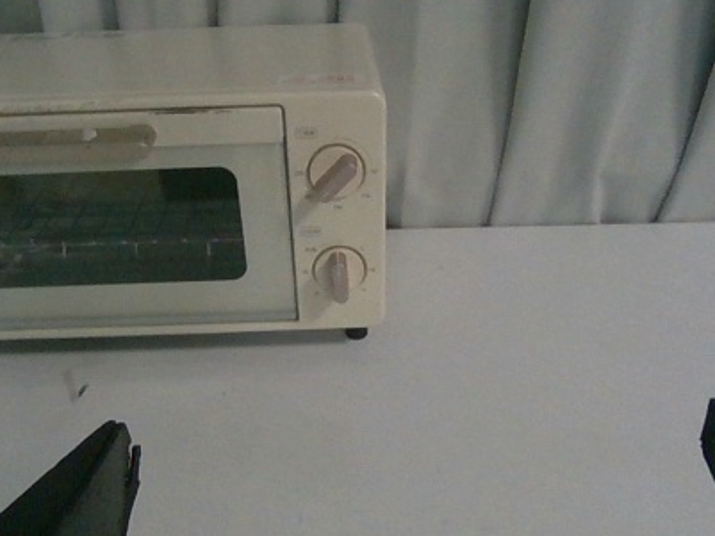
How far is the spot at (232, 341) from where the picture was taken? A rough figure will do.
548 mm

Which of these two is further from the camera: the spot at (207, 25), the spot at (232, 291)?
the spot at (207, 25)

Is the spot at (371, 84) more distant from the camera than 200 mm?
yes

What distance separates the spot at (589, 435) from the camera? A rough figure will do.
466 mm

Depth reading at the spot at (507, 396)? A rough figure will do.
498 mm

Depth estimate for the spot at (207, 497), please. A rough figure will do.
417 mm

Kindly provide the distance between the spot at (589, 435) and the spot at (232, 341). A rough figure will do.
266 mm

